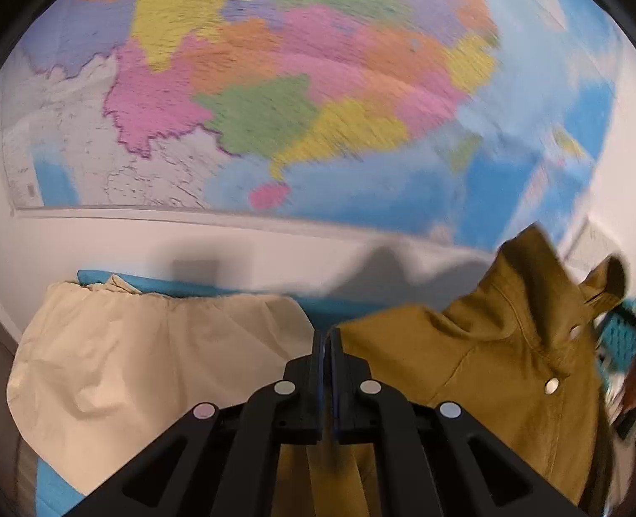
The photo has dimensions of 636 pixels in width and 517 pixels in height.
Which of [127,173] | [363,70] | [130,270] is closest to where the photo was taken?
[363,70]

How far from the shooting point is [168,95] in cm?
15.7

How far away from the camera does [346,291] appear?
30.8 cm

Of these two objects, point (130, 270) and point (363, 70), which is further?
point (130, 270)

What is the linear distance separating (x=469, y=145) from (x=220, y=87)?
0.755 feet

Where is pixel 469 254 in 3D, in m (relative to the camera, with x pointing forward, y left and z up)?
(0.279, -0.187, 0.006)

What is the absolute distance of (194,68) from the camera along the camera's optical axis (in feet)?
0.47

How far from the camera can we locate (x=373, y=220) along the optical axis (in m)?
0.25

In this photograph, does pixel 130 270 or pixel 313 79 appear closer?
pixel 313 79

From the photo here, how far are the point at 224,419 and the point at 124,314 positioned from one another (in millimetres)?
243

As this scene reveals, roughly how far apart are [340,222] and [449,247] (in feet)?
0.44

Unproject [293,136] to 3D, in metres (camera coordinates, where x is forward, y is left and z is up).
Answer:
(0.191, 0.020, 0.099)

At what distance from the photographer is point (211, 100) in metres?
0.17

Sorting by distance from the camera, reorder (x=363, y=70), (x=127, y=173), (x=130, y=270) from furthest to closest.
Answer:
(x=130, y=270)
(x=127, y=173)
(x=363, y=70)

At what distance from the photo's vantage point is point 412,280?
302mm

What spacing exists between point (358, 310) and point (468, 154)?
0.743 ft

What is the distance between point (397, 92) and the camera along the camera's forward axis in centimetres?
16.2

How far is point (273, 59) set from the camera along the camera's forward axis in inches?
5.78

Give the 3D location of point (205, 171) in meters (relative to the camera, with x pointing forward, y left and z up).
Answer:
(0.209, 0.103, 0.080)

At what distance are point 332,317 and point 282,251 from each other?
10.8 cm

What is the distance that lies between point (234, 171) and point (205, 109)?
0.06m

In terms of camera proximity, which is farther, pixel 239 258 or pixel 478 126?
pixel 239 258

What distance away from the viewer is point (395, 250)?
274 mm
